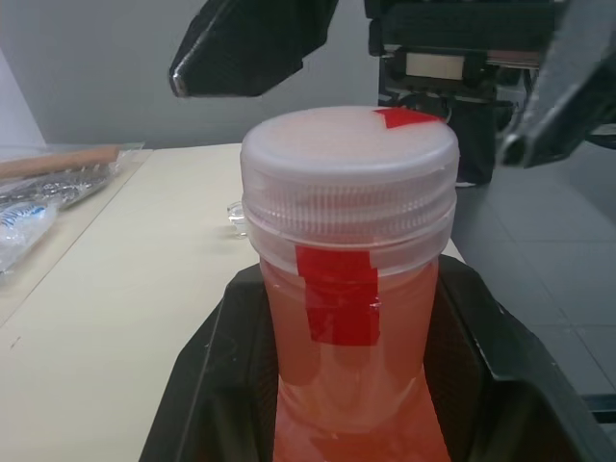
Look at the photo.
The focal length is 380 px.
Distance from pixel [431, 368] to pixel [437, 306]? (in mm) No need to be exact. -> 14 millimetres
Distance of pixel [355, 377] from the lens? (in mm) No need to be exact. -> 68 millimetres
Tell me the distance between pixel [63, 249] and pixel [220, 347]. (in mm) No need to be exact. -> 402 millimetres
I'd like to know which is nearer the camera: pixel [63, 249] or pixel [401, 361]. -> Pixel [401, 361]
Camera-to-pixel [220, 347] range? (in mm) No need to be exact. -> 60 millimetres
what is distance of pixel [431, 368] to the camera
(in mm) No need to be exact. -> 73 millimetres
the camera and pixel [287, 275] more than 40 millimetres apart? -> Yes
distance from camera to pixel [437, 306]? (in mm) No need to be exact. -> 69 millimetres
